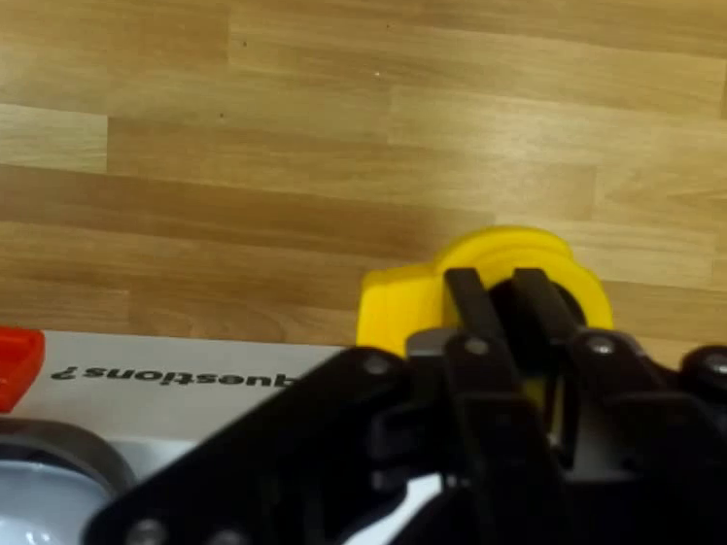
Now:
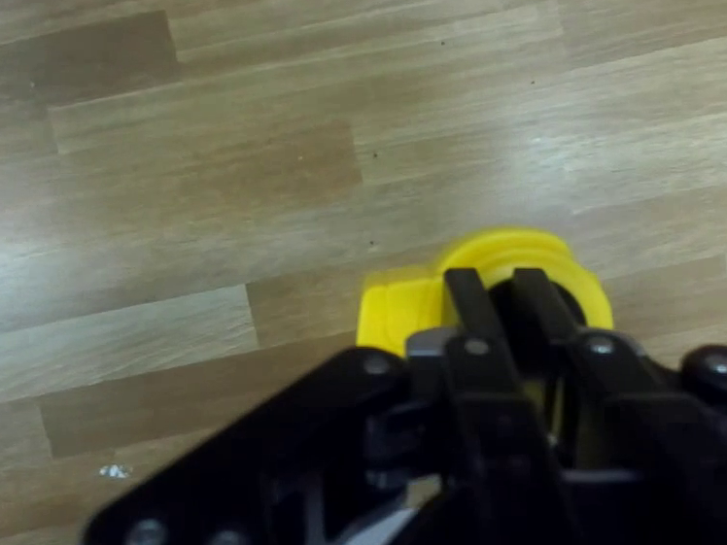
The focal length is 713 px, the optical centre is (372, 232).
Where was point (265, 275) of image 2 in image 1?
[127, 114]
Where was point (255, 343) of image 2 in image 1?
[103, 167]
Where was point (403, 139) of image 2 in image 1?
[271, 38]
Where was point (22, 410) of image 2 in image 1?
out of view
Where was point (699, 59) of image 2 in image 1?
[523, 50]
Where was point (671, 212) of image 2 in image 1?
[465, 164]
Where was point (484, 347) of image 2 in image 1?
on the gripper
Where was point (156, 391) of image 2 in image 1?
[9, 181]
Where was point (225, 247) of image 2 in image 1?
[99, 79]
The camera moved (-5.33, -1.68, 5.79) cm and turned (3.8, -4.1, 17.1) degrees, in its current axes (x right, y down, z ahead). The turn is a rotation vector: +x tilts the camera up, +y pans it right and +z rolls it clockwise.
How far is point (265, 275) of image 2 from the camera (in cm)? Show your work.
In image 1: (127, 114)
Lens distortion: small
With the camera's turn undone = (127, 114) rotated by (-3.8, 4.1, -17.1) degrees = (167, 231)
Parallax in x = 167 − 265 = -98 px
Pixels from centre = 167 − 372 = -205 px
Depth = (focal length × move right − pixels from centre × move ahead) ÷ parallax = (713 × (-5.33) − (-205) × 5.79) ÷ (-98) = (-3800.29 − (-1186.95)) ÷ (-98) = -2613.34 ÷ (-98) = 26.7 cm
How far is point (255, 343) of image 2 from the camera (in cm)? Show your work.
In image 1: (103, 167)
Lens distortion: small
With the camera's turn undone = (103, 167) rotated by (-3.8, 4.1, -17.1) degrees = (159, 287)
Parallax in x = 159 − 255 = -96 px
Pixels from centre = 159 − 372 = -213 px
Depth = (focal length × move right − pixels from centre × move ahead) ÷ parallax = (713 × (-5.33) − (-213) × 5.79) ÷ (-96) = (-3800.29 − (-1233.27)) ÷ (-96) = -2567.02 ÷ (-96) = 26.7 cm
